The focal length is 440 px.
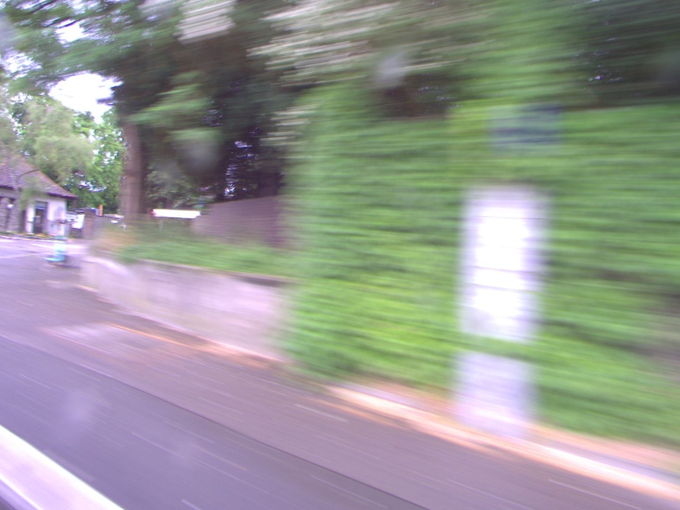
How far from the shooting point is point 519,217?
3.79 metres

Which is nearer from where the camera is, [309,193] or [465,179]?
[465,179]

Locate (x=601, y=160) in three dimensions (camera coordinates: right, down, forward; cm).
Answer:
(211, -73, 364)

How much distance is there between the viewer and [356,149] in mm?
4677

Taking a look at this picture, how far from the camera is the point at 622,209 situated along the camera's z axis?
354 centimetres

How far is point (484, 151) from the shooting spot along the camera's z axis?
3.58 m

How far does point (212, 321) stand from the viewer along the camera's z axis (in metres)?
5.92

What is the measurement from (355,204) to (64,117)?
30.4 m

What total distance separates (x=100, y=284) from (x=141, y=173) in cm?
417

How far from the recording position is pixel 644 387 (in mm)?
3580

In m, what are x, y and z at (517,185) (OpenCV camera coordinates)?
(1.49, -0.56, 3.78)

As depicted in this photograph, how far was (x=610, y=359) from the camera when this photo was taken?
360 centimetres

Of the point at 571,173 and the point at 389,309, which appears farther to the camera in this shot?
the point at 389,309

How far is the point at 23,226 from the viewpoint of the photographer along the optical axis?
28135mm

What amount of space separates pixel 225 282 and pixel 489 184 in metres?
3.53

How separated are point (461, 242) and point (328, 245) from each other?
133 cm

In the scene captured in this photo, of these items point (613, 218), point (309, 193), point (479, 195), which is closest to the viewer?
point (613, 218)

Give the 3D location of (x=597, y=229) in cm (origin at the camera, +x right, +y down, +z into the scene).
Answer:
(206, -20, 362)

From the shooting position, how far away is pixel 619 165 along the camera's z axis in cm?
358

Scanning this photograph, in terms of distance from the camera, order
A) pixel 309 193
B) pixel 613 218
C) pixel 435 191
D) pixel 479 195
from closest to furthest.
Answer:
pixel 613 218, pixel 479 195, pixel 435 191, pixel 309 193

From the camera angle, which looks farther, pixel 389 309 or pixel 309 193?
pixel 309 193

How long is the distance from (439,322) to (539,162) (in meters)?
1.61

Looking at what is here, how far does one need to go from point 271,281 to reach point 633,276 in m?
3.67
